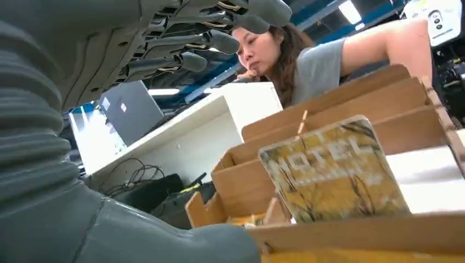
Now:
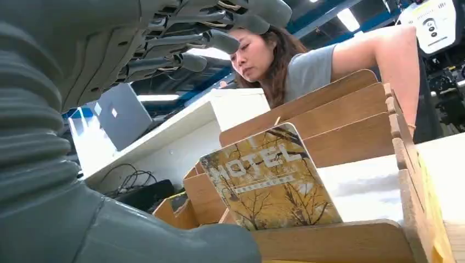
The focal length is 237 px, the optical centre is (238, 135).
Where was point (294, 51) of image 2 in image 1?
[302, 46]
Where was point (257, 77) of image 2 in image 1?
[265, 71]
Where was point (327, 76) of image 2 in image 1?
[337, 70]
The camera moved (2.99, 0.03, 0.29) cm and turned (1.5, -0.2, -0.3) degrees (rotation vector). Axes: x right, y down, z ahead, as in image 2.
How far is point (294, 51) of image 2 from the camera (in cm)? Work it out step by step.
In image 1: (302, 46)
Lens distortion: small
Without the rotation = (302, 46) rotated by (-1.5, 0.2, 0.3) degrees = (303, 53)
Parallax in x = 303 - 294 = 9 px, too small to triangulate
Estimated depth ≈ 72.5 cm
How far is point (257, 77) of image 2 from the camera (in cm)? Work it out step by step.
In image 1: (265, 71)
Lens distortion: small
Without the rotation = (265, 71) rotated by (-1.5, 0.2, 0.3) degrees = (266, 78)
Parallax in x = 266 - 257 = 9 px, too small to triangulate
Estimated depth ≈ 73.4 cm
